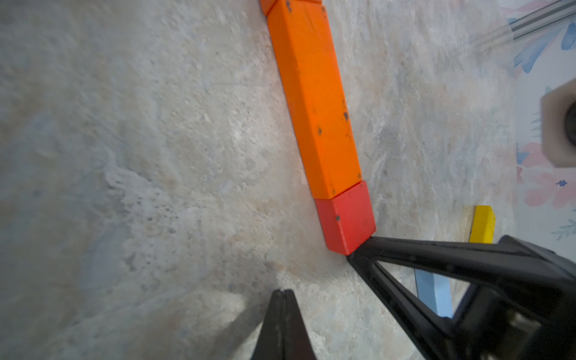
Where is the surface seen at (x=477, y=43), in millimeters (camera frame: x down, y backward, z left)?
(-191, -293, -281)

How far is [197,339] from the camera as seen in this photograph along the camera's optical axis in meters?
0.08

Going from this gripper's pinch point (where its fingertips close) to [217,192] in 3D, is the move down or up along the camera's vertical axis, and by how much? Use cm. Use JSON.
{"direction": "up", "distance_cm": 4.7}

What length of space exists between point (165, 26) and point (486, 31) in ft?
1.54

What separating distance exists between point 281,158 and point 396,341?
16.7 centimetres

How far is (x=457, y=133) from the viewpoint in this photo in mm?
244

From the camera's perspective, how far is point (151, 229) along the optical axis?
2.84 inches

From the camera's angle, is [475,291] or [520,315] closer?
[520,315]

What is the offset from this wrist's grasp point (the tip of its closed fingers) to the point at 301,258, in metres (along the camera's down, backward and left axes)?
(-0.013, -0.013, -0.009)

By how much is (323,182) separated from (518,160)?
25.47 inches

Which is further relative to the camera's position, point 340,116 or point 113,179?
point 340,116

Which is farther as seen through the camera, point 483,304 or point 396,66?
point 396,66

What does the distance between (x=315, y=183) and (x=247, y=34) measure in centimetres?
7.4

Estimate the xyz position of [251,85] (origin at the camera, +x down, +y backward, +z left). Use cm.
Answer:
(-4.3, -9.4, 1.5)

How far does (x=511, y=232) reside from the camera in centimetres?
39.6

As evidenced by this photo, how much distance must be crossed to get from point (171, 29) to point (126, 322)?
99mm

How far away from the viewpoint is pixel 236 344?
0.289ft

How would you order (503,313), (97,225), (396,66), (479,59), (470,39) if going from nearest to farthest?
(97,225), (503,313), (396,66), (470,39), (479,59)

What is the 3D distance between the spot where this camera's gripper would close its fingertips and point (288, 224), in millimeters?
32

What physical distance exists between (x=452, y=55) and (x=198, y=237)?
32.7 cm

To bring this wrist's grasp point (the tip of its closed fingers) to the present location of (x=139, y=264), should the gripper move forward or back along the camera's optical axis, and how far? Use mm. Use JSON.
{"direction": "back", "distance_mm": 25}

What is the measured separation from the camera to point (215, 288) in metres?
0.08

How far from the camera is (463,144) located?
25.5cm

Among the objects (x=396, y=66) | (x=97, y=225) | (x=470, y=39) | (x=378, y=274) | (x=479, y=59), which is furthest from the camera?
(x=479, y=59)

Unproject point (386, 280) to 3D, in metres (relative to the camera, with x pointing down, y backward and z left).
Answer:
(0.051, -0.113, -0.057)

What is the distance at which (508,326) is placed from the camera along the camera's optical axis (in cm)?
8.4

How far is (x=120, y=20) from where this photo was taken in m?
0.07
